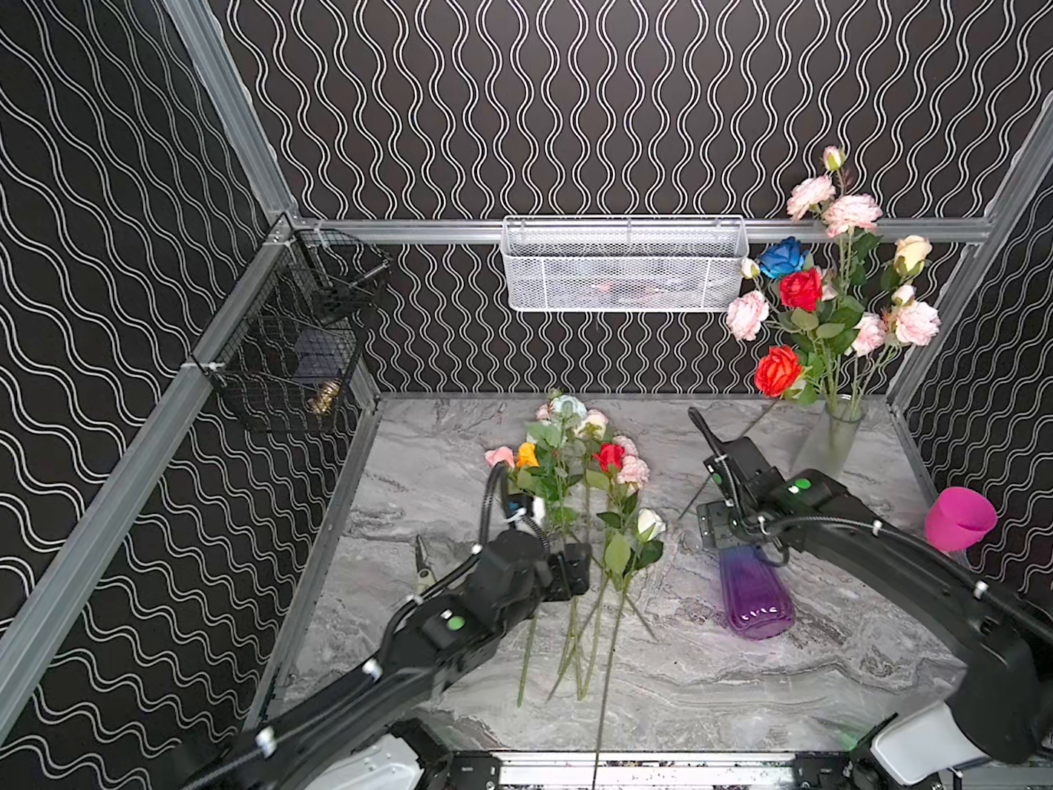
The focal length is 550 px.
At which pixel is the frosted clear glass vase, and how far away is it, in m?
(844, 413), 0.955 m
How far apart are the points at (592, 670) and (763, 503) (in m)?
0.430
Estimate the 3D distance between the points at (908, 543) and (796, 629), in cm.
44.0
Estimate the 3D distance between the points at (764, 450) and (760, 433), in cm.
4.6
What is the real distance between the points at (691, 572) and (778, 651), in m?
0.186
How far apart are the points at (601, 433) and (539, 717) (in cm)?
53.5
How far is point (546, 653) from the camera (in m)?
0.873
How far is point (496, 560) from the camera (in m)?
0.587
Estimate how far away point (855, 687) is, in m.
0.846
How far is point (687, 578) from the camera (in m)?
0.958
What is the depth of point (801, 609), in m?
0.923
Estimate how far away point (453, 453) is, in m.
1.124
